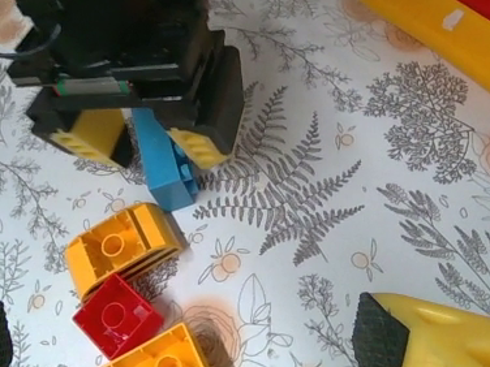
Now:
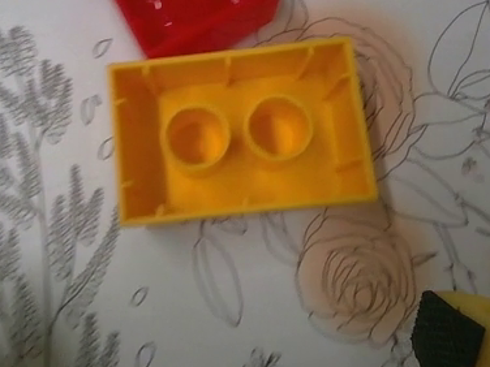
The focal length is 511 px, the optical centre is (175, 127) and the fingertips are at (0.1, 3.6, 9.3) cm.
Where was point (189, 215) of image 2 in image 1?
out of view
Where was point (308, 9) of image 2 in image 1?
[181, 307]
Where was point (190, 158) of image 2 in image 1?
out of view
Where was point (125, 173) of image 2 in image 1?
out of view
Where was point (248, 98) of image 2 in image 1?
[154, 361]
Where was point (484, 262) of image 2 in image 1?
out of view
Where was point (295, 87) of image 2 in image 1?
[171, 349]
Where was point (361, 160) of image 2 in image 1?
out of view
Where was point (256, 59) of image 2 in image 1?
[152, 344]
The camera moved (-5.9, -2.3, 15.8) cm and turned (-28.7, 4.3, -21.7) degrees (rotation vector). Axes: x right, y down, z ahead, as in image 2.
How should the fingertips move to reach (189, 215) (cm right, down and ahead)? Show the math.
Match in image 1: out of view, so can't triangulate
Depth by eye: about 9.3 cm
Right of the camera = (x - centre x) * depth / focal length = (189 - 175) * 9.3 / 511 = 0.3 cm
Down from the camera = (y - centre y) * depth / focal length = (215 - 127) * 9.3 / 511 = 1.6 cm
Offset = (right, down, depth) - fingertips = (0.3, 1.6, 9.3) - (0.1, 3.6, 9.3) = (0.2, -2.0, 0.0) cm
Is that point where the fingertips would close? maybe
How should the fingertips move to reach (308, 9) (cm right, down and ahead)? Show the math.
Match in image 1: (181, 307)
Lens distortion: small
Without the rotation = (181, 307) rotated by (28.7, -4.3, 21.7) degrees = (126, 32)
Disparity in x = 126 - 308 = -182 px
Pixels from centre = 126 - 175 = -49 px
Depth = (focal length * move right - pixels from centre * move ahead) / disparity = (511 * (-5.9) - (-49) * 15.8) / (-182) = (-3014.9 - (-774.2)) / (-182) = -2240.7 / (-182) = 12.3 cm
Right of the camera = (x - centre x) * depth / focal length = (308 - 175) * 12.3 / 511 = 3.2 cm
Down from the camera = (y - centre y) * depth / focal length = (9 - 127) * 12.3 / 511 = -2.8 cm
Offset = (right, down, depth) - fingertips = (3.2, -2.8, 12.3) - (0.1, 3.6, 9.3) = (3.1, -6.4, 3.0) cm
Is that point where the fingertips would close? no
